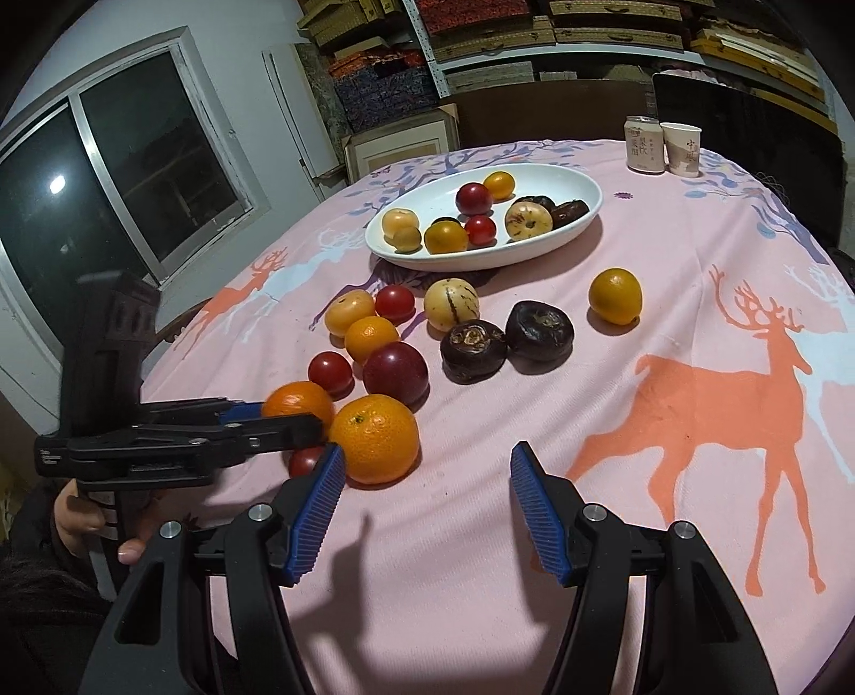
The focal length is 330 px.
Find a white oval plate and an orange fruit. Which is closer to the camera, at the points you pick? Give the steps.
White oval plate: at (432, 201), depth ≈ 39.9 cm
Orange fruit: at (375, 430), depth ≈ 14.9 cm
Comparison: 14.9 < 39.9
Closer to the camera: orange fruit
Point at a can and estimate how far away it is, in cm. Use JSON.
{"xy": [645, 143], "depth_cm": 32.4}
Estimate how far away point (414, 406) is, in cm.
19.8
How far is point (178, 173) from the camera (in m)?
0.950
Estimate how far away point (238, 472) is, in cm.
19.4
